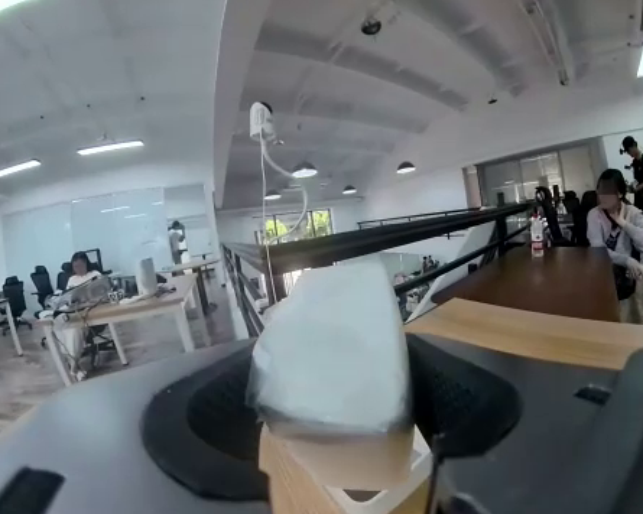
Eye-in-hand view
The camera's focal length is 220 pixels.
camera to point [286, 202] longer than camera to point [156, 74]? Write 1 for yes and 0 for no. 1
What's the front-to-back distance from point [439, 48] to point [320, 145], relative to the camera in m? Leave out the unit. 3.43
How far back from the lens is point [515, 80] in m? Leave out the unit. 2.65
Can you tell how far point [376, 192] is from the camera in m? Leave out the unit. 6.72
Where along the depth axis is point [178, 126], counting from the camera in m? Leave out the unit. 3.67
